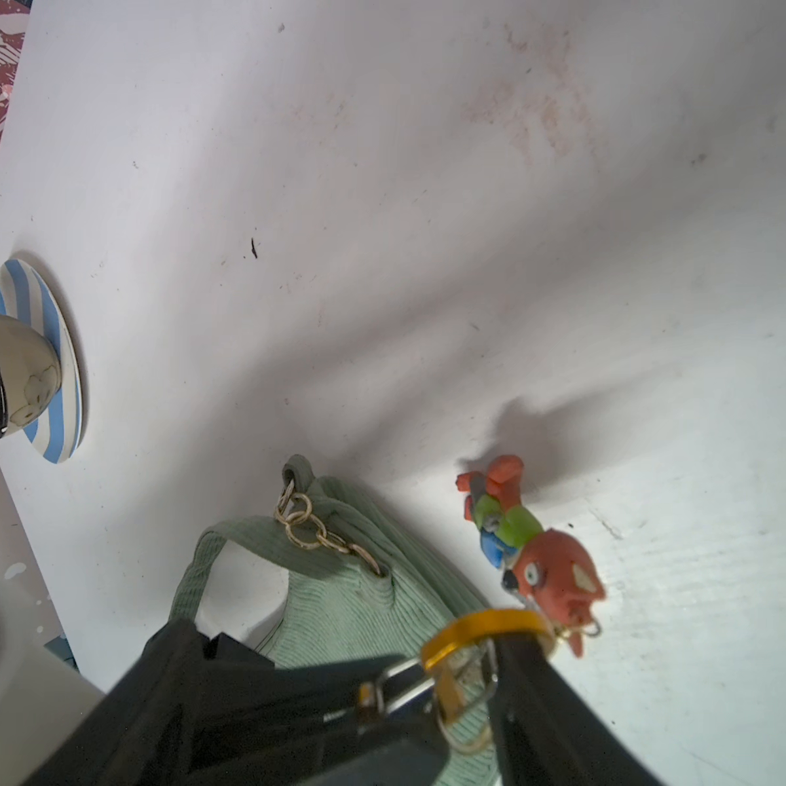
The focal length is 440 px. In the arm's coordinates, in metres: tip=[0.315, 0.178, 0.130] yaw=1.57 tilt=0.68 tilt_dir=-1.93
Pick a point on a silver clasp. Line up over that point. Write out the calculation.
Silver clasp: at (401, 679)
Spot straight below the gripper: (501, 473)
Gap right in the picture ≈ 0.008 m, after correcting for the viewing angle (in raw pixels, the point is left of the landing spot)
Gap up in the picture ≈ -0.013 m
Picture right, in the arm's axes = (cos(yaw), sin(yaw)) = (cos(1.57), sin(1.57)) = (0.001, 1.000)
Picture up, in the arm's axes = (-sin(yaw), cos(yaw)) = (-1.000, 0.001)
Move = gap right × picture right + gap up × picture up = 0.008 × (0.001, 1.000) + (-0.013) × (-1.000, 0.001) = (0.013, 0.008) m
New position = tip + move = (0.315, 0.178) + (0.013, 0.008) = (0.328, 0.186) m
Length of the move = √(0.013² + 0.008²) = 0.015 m
Already lined up (within 0.02 m)? 0.015 < 0.02, so yes
